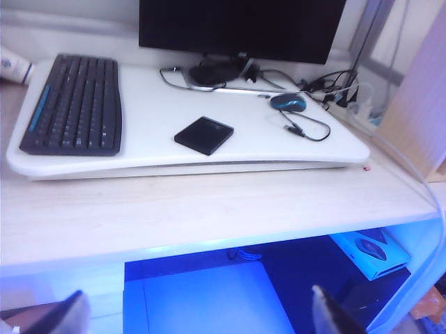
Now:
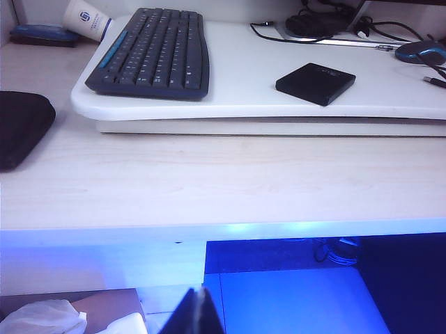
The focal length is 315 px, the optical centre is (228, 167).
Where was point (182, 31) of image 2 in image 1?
[99, 85]
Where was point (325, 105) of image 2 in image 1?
[209, 154]
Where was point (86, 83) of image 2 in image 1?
[20, 147]
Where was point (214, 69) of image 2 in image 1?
[126, 123]
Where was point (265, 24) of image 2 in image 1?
[173, 70]
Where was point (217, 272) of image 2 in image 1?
[140, 278]
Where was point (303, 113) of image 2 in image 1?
[193, 160]
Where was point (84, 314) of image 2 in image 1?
[18, 327]
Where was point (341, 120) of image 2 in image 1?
[221, 163]
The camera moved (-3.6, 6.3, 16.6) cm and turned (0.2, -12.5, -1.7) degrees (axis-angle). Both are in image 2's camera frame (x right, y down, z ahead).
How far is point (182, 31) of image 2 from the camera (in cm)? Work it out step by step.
Same point in image 1: (99, 85)
Lens distortion: small
Corrected for the turn = (99, 85) rotated by (-0.2, 12.5, 1.7) degrees = (176, 88)
Shift in y = 88 − 31 = 57 px
Pixels from centre = 88 − 167 = -79 px
Depth = (focal length × move down − pixels from centre × move ahead) / shift = (315 × 6.3 − (-79) × 16.6) / 57 = (1984.5 − (-1311.4)) / 57 = 3295.9 / 57 = 57.8 cm
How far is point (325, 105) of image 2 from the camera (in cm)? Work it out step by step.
Same point in image 1: (209, 154)
Lens distortion: small
Corrected for the turn = (209, 154) rotated by (-0.2, 12.5, 1.7) degrees = (279, 155)
Shift in y = 155 − 105 = 50 px
Pixels from centre = 155 − 167 = -12 px
Depth = (focal length × move down − pixels from centre × move ahead) / shift = (315 × 6.3 − (-12) × 16.6) / 50 = (1984.5 − (-199.2)) / 50 = 2183.7 / 50 = 43.7 cm
